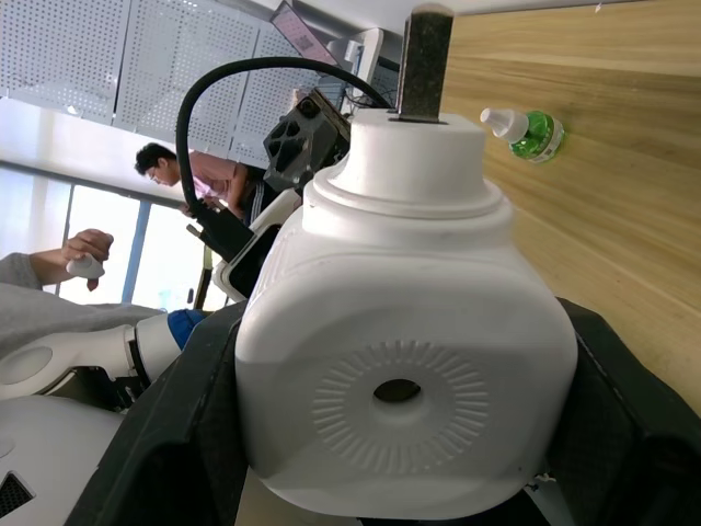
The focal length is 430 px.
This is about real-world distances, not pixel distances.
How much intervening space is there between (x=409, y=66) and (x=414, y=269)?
0.107 ft

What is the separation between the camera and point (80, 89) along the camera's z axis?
122.2cm

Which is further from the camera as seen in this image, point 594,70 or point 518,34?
point 518,34

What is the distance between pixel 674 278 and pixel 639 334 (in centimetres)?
4.5

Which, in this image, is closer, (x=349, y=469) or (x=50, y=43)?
(x=349, y=469)

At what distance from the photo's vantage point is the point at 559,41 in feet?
1.411

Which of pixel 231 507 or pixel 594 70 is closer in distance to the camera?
pixel 231 507

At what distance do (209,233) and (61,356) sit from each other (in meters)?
0.192

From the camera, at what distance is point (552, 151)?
1.291 feet

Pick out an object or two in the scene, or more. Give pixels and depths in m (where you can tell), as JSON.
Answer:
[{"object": "person", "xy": [164, 169]}, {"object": "wooden table", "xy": [615, 218], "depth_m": 0.335}]

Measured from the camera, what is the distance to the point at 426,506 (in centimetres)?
7.9

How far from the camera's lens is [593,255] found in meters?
0.347

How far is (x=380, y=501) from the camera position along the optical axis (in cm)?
7.9

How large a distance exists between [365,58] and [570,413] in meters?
1.059

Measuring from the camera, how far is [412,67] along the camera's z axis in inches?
2.66

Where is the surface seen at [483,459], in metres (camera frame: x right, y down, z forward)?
(0.023, 0.036, 0.076)

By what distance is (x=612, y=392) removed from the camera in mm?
61

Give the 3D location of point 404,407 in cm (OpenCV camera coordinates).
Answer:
(0.9, 2.6, 7.5)
